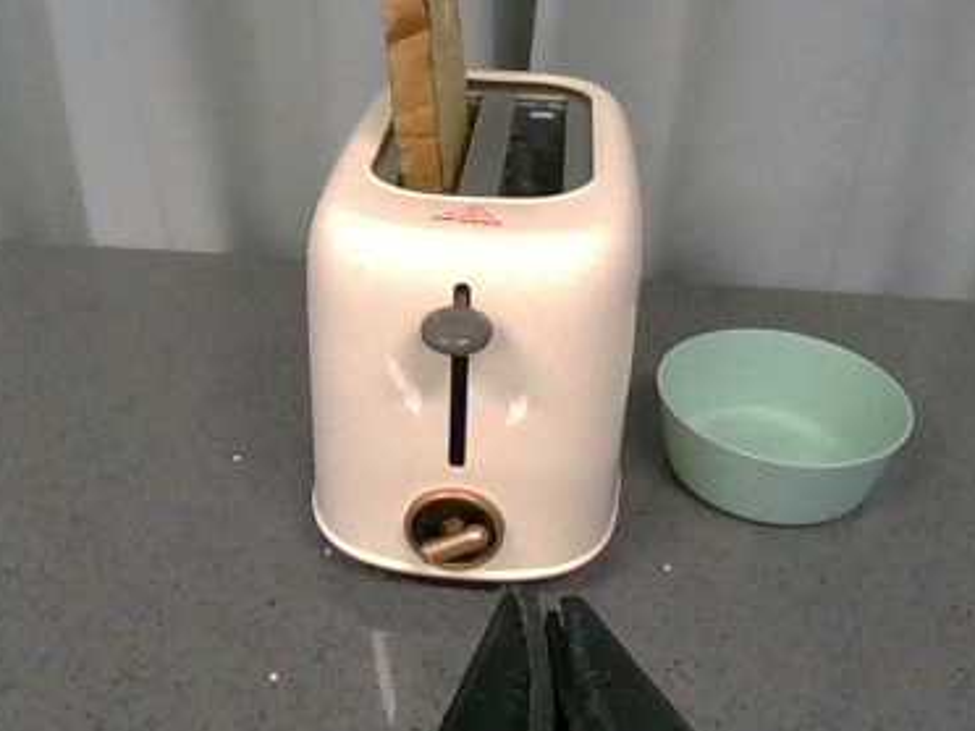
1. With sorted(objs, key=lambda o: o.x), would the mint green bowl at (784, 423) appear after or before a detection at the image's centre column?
after
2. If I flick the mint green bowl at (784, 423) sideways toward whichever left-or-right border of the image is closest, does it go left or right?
right
